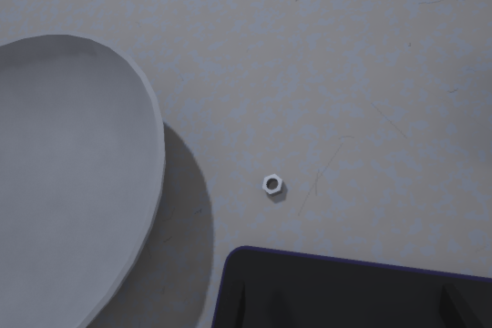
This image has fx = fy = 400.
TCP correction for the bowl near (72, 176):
Left: 150 mm, up: 17 mm
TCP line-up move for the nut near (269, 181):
Left: 33 mm, up: 24 mm
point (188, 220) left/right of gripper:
Left
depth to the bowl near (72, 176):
236 mm
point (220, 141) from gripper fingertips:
111 mm
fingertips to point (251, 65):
Left: 46 mm, up: 78 mm, forward: 113 mm
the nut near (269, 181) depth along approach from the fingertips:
60 mm
